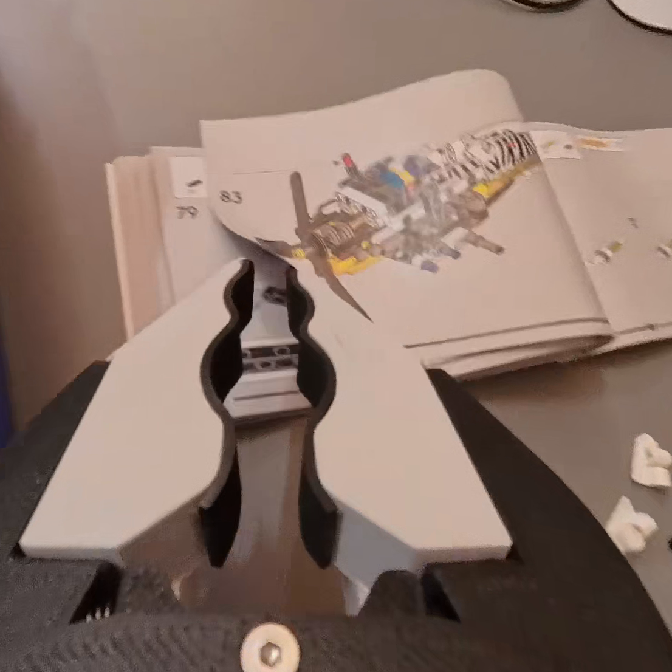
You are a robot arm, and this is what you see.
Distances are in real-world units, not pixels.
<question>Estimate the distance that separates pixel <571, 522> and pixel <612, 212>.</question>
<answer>The distance separating pixel <571, 522> and pixel <612, 212> is roughly 24.2 centimetres.</answer>
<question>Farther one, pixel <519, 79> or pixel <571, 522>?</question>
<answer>Between pixel <519, 79> and pixel <571, 522>, the greater distance from the camera belongs to pixel <519, 79>.</answer>
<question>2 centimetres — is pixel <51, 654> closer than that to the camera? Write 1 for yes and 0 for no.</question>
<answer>0</answer>
